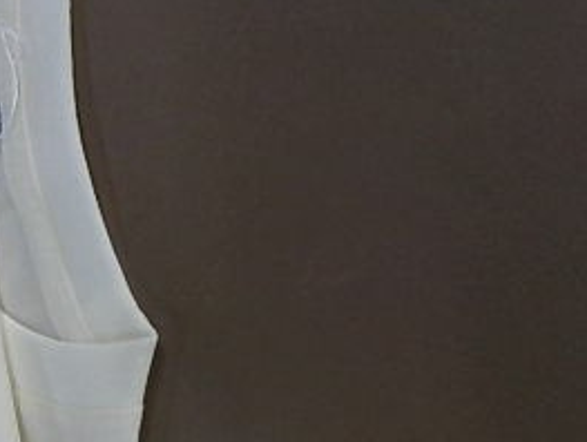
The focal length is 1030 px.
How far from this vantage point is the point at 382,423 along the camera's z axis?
0.297 metres

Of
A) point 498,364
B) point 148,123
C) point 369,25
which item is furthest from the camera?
point 148,123

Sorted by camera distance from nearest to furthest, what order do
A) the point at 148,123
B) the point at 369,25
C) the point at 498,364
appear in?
the point at 498,364, the point at 369,25, the point at 148,123

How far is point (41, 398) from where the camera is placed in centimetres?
33.6

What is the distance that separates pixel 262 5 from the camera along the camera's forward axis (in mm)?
328

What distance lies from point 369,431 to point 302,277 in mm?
51

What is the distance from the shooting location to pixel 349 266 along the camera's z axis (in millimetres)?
308

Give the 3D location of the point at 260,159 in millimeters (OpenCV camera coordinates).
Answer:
(-10, -19, 322)

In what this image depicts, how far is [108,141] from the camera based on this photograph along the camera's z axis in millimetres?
342

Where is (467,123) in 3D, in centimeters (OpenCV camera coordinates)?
(5.1, -2.8, 30.0)

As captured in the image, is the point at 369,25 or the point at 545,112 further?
the point at 369,25

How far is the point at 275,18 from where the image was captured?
12.84 inches

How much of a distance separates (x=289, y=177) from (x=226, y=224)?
0.081ft

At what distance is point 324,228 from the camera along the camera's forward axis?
1.024ft

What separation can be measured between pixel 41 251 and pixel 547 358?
16.6 centimetres

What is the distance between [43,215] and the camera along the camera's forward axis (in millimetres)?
344

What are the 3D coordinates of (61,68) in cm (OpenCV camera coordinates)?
(-7.5, -4.9, 34.7)

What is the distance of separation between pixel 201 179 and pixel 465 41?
0.092 m

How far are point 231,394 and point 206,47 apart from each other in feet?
0.358

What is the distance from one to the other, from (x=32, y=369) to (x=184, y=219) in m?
0.070

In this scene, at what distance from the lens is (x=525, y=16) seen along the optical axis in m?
0.298

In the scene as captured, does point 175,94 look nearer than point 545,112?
No
